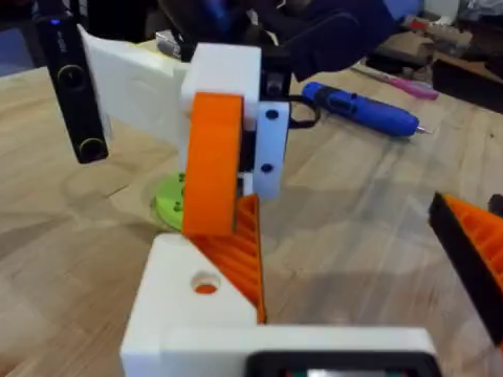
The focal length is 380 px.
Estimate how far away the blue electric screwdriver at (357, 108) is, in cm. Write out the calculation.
Real size ≈ 23.5 cm
Endpoints: (303, 91), (428, 132)
Size in pixels = √((428 - 303)² + (132 - 91)²) = 132 px
Depth = focal length · real size / size in pixels = 380 · 23.5 / 132 = 67.7 cm
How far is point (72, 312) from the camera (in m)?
0.30
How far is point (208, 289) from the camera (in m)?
0.11
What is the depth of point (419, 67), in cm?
139.0
